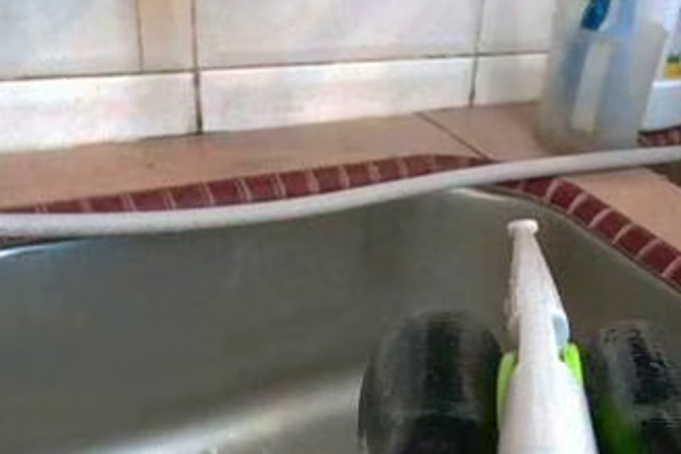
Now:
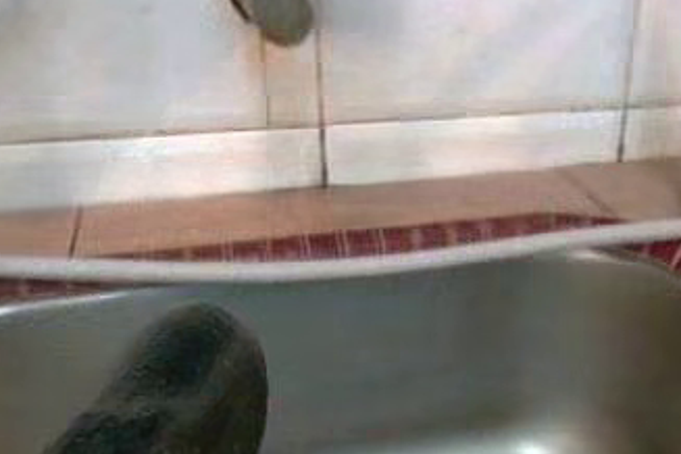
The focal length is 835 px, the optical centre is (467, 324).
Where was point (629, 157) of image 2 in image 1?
[480, 102]
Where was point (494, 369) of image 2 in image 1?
[383, 306]
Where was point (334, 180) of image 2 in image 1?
[209, 126]
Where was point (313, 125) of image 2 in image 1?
[187, 71]
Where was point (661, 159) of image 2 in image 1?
[509, 104]
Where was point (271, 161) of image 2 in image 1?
[145, 107]
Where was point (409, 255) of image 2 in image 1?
[309, 198]
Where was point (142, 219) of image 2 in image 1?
[14, 172]
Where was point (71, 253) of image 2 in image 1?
out of view
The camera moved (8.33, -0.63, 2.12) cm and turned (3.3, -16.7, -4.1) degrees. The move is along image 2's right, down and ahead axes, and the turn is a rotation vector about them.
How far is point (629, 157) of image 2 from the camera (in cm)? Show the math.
Match in image 1: (480, 102)
Lens distortion: small
Without the rotation = (480, 102) rotated by (-3.3, 16.7, 4.1) degrees = (745, 154)
Shift in x = 745 − 629 = 116 px
Pixels from centre = 745 − 467 = 278 px
Depth = (focal length × move right − pixels from centre × move ahead) ÷ shift = (835 × 8.33 − 278 × 2.12) ÷ 116 = (6955.55 − 589.36) ÷ 116 = 6366.19 ÷ 116 = 54.9 cm
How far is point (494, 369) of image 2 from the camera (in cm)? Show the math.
Match in image 1: (383, 306)
Lens distortion: small
Without the rotation = (383, 306) rotated by (-3.3, 16.7, 4.1) degrees = (628, 357)
Shift in x = 628 − 494 = 134 px
Pixels from centre = 628 − 467 = 161 px
Depth = (focal length × move right − pixels from centre × move ahead) ÷ shift = (835 × 8.33 − 161 × 2.12) ÷ 134 = (6955.55 − 341.32) ÷ 134 = 6614.23 ÷ 134 = 49.4 cm
